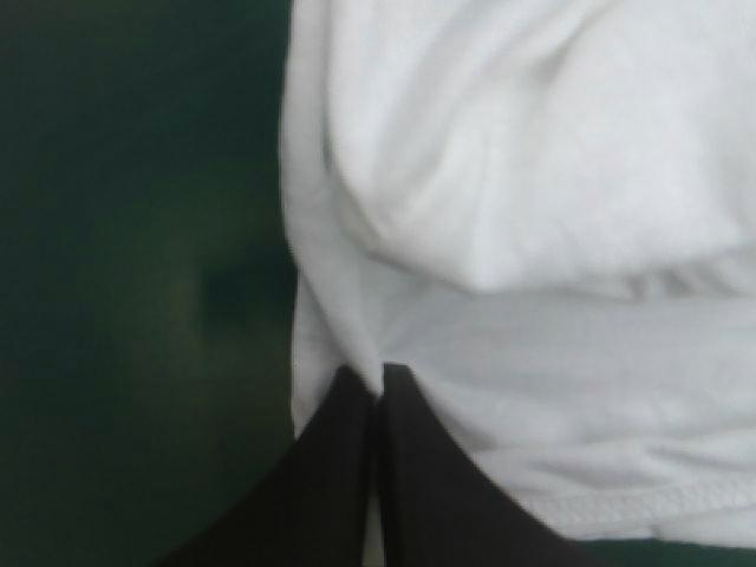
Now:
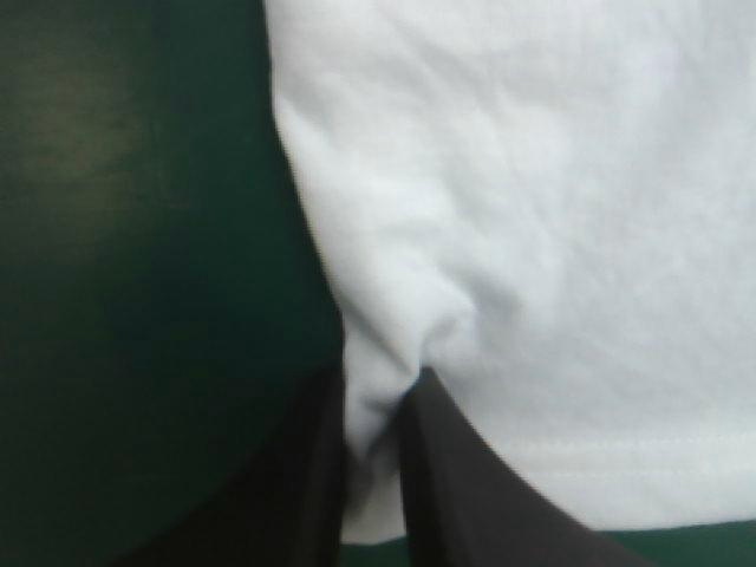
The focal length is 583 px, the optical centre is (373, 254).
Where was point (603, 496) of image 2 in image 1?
out of view
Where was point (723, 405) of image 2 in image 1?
out of view
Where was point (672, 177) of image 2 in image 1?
out of view
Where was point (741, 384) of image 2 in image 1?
out of view
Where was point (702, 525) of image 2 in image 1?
out of view
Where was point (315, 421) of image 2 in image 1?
on the gripper
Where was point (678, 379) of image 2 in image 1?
out of view
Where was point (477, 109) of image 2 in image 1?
out of view
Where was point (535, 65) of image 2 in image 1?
out of view
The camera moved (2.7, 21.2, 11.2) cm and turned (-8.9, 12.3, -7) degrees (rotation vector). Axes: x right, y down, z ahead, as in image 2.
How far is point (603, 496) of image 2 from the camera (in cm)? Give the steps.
In image 1: out of view, so can't triangulate
Estimated depth ~ 12.5 cm
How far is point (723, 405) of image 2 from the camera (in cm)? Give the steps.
In image 1: out of view, so can't triangulate
Estimated depth ~ 11.9 cm
